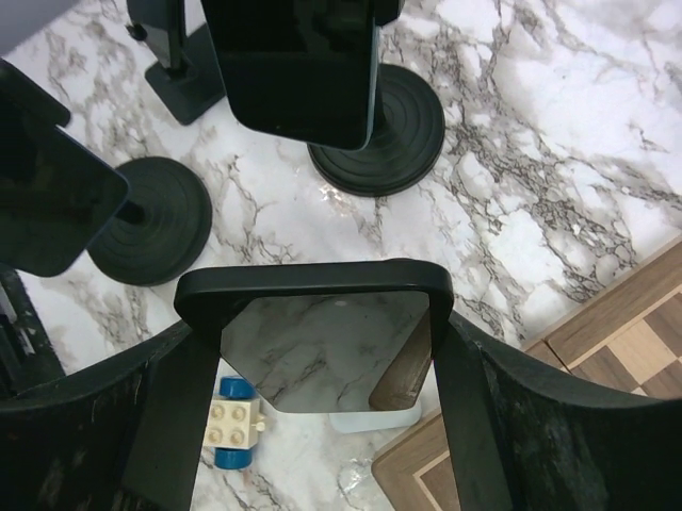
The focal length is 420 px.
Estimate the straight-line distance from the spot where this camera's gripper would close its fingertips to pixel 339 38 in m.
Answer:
0.10

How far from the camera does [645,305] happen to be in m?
0.27

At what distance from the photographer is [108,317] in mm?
348

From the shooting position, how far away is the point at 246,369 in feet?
0.50

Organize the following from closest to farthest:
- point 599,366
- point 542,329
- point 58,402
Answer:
1. point 58,402
2. point 599,366
3. point 542,329

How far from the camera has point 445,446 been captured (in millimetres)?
271

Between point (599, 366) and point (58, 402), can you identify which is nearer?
point (58, 402)

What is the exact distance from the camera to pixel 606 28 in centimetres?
33.4

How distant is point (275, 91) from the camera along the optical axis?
186mm

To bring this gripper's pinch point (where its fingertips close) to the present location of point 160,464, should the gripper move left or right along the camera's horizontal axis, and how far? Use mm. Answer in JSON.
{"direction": "left", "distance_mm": 37}

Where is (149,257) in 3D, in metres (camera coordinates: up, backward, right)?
(0.001, -0.336, -0.157)

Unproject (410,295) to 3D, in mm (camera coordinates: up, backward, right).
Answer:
(-9, -101, 16)

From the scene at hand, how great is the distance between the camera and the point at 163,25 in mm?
302

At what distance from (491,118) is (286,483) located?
12.66 inches

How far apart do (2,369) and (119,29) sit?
12.98 inches

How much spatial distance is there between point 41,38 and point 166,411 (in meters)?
0.48

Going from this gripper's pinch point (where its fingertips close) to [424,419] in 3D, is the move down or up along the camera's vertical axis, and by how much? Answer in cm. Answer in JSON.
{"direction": "down", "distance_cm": 9.1}

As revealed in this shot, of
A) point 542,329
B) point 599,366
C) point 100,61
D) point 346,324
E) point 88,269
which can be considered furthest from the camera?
point 100,61

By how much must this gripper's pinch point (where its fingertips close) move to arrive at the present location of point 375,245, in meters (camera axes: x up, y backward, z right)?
(0.029, -0.178, 0.031)

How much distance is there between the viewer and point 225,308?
0.10 metres

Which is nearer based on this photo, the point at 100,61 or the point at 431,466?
the point at 431,466

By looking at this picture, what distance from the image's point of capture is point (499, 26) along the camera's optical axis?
13.69 inches

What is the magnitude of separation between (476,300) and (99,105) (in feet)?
1.25

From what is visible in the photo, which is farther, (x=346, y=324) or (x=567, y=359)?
(x=567, y=359)

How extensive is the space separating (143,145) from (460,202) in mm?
282

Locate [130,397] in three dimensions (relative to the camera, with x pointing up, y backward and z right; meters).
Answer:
(-0.028, -0.084, -0.043)

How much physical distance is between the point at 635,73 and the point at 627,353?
0.720 feet
